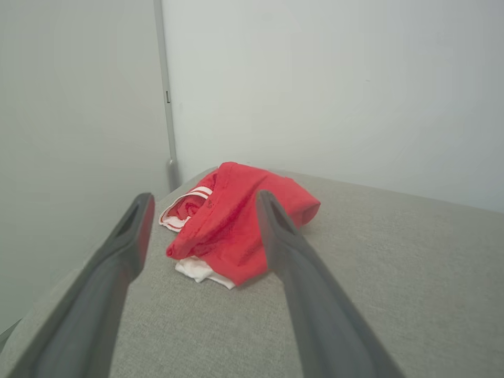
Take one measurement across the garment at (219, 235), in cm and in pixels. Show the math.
Actual size: about 15.7 cm
Endpoints: (185, 274), (274, 173)
Size in pixels = sqrt((274 - 185)^2 + (274 - 173)^2) = 135 px
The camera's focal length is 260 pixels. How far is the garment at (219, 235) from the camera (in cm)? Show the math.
Distance = focal length * actual size / size in pixels = 260 * 15.7 / 135 = 30.2 cm
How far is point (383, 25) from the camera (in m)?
0.51
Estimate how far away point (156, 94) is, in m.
0.76
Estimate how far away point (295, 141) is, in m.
0.69
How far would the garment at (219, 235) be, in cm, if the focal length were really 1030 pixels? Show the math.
Distance = focal length * actual size / size in pixels = 1030 * 15.7 / 135 = 119.8 cm
